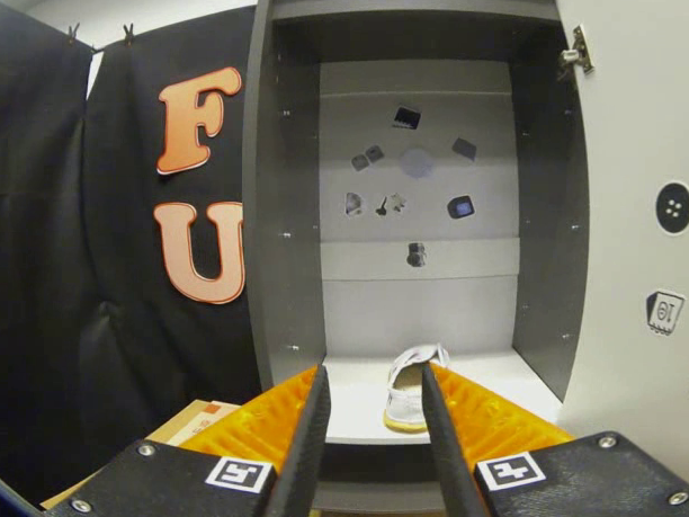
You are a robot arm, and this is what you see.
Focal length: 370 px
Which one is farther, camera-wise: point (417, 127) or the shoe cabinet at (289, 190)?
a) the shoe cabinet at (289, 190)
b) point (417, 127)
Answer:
b)
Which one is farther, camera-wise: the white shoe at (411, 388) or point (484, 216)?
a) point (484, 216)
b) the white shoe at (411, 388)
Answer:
a)
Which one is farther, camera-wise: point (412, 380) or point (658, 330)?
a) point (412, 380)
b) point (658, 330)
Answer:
a)
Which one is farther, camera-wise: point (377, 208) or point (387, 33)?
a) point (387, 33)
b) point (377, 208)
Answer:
b)
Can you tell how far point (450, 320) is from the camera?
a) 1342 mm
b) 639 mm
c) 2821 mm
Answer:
b)
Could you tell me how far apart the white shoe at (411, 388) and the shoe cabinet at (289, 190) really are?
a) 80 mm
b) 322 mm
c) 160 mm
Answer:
b)
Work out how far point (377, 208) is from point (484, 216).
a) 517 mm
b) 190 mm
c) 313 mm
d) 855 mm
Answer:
b)
